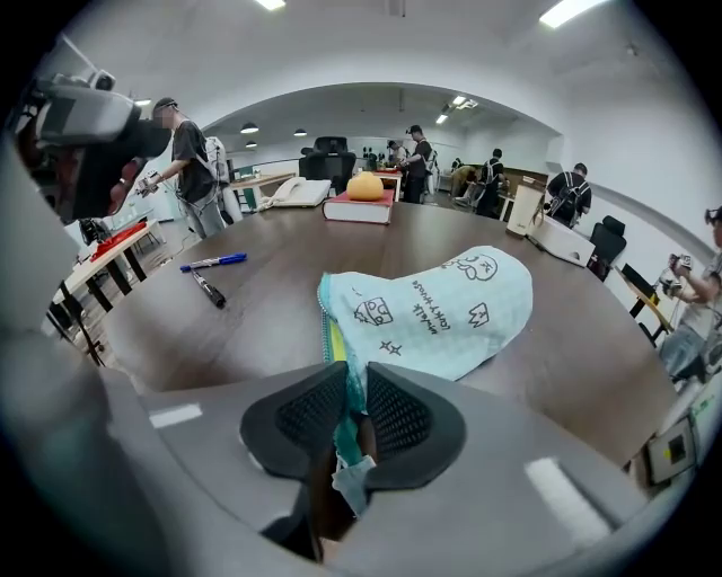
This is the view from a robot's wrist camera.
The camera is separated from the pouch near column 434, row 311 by 122 mm.
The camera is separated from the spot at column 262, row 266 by 244 mm.
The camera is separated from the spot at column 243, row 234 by 356 mm.
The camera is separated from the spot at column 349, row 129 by 3818 mm.
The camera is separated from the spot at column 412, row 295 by 126 mm.
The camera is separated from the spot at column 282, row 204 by 537 mm.
